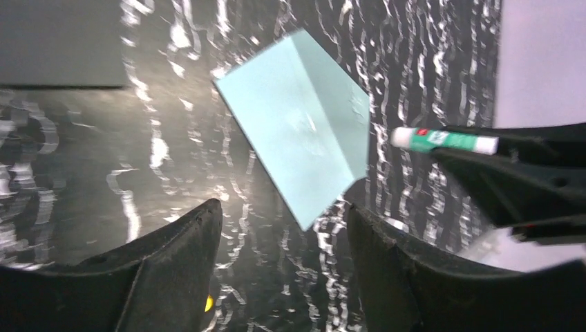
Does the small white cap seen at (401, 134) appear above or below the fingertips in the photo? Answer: Above
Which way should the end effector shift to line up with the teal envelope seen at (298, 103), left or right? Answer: Right
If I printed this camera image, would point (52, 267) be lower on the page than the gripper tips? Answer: Yes
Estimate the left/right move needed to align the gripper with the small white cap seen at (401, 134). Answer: Right by 0.101 m
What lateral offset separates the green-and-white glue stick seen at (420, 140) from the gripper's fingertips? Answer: Right by 0.113 m
